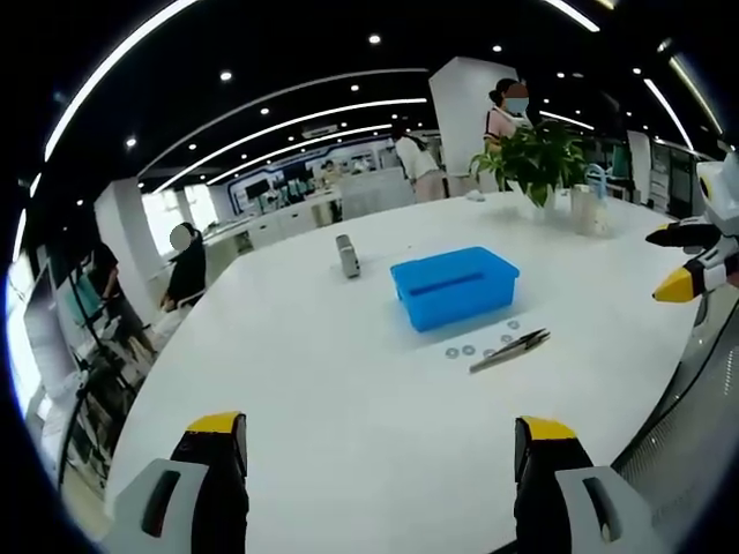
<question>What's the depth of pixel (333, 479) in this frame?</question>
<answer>about 17.1 centimetres</answer>
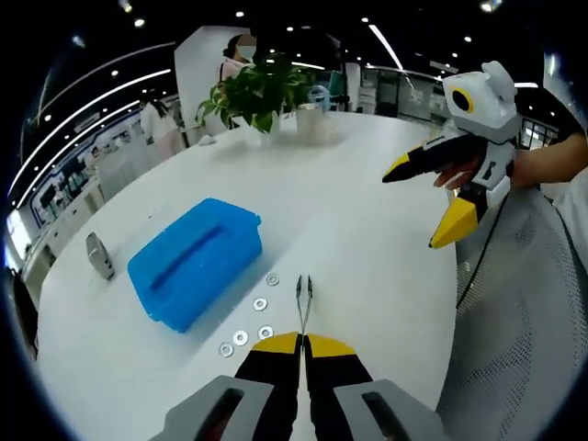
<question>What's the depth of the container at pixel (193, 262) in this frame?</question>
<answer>about 24.7 centimetres</answer>
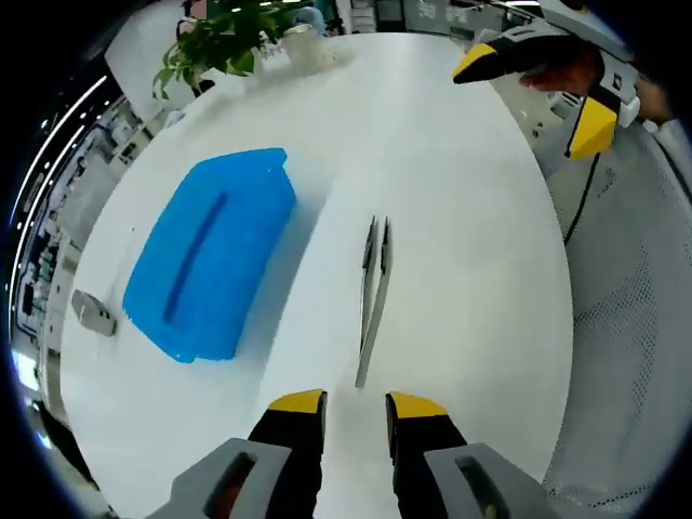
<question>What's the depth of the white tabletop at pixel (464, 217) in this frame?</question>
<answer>about 17.2 centimetres</answer>
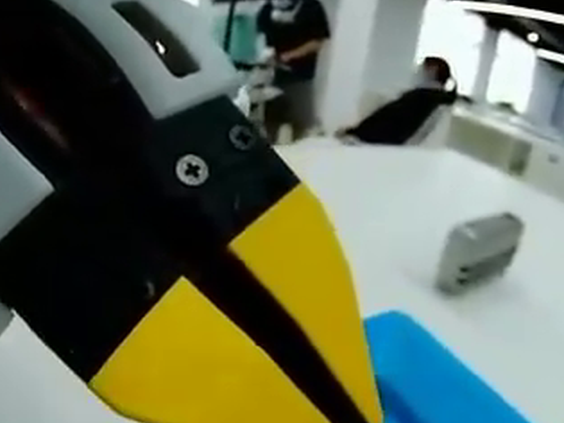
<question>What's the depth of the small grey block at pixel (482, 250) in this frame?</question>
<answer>about 32.3 centimetres</answer>
